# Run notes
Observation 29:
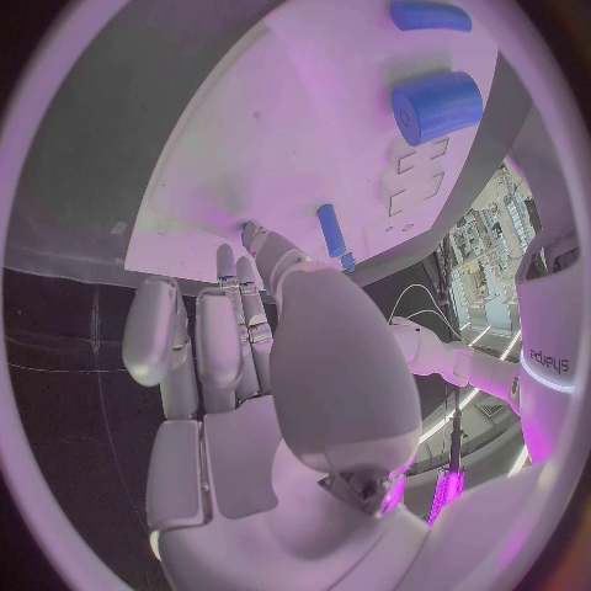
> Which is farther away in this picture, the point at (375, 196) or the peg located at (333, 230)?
the point at (375, 196)
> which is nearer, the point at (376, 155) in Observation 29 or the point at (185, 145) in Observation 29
the point at (185, 145) in Observation 29
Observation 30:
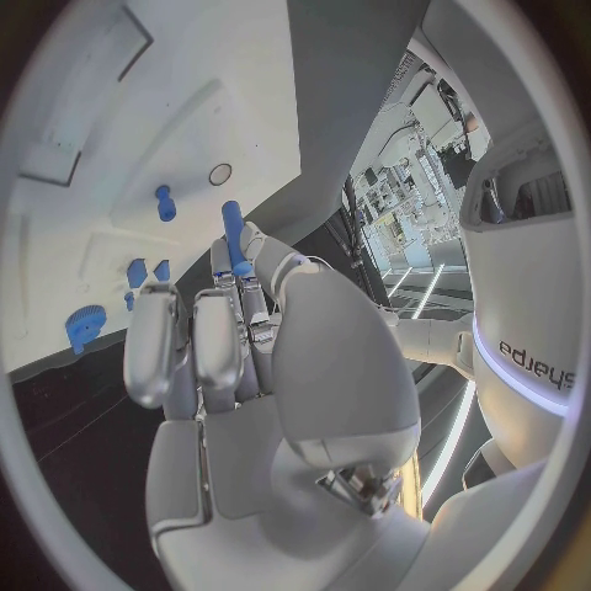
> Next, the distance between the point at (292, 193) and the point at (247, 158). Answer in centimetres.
14.0 centimeters
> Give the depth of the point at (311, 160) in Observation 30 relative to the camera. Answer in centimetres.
20.4 centimeters
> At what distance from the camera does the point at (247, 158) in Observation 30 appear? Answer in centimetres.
13.2 centimeters
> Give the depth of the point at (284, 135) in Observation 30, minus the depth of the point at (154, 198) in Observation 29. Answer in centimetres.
4.3 centimeters
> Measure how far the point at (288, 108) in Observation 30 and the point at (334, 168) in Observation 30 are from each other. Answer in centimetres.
18.5 centimeters
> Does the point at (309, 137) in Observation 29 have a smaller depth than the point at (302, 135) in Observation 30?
yes
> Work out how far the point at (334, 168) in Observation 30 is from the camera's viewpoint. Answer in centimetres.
26.3 centimeters
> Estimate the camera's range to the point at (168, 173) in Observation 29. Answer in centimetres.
8.0 centimeters
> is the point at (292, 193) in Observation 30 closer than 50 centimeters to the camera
yes
